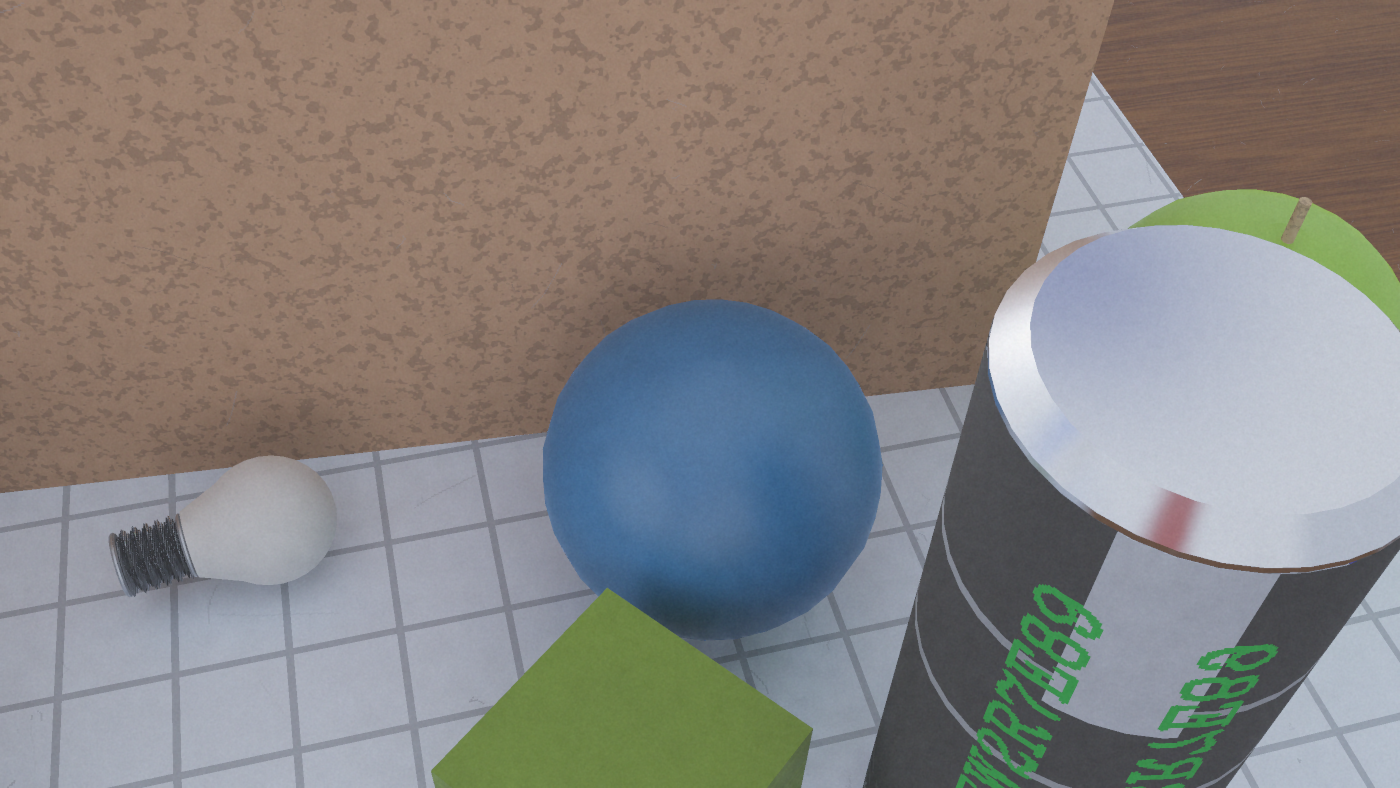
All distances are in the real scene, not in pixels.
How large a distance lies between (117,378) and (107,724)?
0.069 metres

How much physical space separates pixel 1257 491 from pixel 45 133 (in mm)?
202

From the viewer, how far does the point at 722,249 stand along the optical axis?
0.287m

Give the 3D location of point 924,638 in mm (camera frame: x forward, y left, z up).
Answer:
(200, -32, -35)

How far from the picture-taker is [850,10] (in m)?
0.248

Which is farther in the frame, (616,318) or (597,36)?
(616,318)

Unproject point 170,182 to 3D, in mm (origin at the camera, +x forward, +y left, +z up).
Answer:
(251, 96, 38)

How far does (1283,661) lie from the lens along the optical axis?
0.163 meters

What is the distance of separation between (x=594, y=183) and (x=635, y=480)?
61 mm

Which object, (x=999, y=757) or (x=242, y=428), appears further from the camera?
(x=242, y=428)

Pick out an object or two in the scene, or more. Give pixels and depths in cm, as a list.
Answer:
- bulb [235,530]: 27.4 cm

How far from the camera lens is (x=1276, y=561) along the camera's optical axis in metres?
0.146

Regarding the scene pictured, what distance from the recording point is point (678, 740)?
0.225 m

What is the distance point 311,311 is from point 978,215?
139mm

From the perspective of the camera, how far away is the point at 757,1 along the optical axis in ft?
0.798

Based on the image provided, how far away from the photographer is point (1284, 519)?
14.6cm

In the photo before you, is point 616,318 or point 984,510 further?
point 616,318

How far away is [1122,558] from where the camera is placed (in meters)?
0.152
